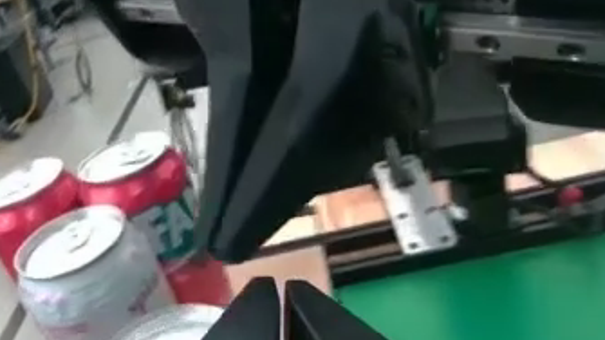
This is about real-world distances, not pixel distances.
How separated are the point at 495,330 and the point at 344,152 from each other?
15.54 inches

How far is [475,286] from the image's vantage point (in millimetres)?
559

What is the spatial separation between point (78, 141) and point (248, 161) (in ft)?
11.506

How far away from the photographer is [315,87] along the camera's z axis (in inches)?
6.22

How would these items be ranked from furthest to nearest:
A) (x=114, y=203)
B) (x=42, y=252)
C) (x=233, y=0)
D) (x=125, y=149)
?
(x=125, y=149), (x=114, y=203), (x=42, y=252), (x=233, y=0)

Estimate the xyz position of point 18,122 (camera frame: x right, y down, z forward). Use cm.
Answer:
(-199.7, -34.2, 392.1)

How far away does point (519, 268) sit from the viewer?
0.569 m

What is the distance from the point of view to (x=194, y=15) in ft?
0.569

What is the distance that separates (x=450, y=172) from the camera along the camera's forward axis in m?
0.558

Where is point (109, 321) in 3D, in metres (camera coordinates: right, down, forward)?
(-0.084, 0.066, 0.244)

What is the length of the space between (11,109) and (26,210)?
13.115ft

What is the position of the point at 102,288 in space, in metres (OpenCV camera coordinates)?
(-0.086, 0.051, 0.241)

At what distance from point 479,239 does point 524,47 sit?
45.3 cm

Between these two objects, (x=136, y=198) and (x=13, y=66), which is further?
(x=13, y=66)

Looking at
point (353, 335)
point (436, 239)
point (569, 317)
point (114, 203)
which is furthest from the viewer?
point (436, 239)

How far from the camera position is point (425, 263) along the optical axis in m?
0.594

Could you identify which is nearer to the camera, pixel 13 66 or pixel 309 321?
pixel 309 321

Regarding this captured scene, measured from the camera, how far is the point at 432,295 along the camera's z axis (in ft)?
1.841

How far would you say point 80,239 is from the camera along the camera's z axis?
25.6cm

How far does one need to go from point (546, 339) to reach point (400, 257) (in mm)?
150

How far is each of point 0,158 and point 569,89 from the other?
388.7 centimetres

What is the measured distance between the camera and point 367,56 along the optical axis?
6.31 inches

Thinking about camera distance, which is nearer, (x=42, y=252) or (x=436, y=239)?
(x=42, y=252)
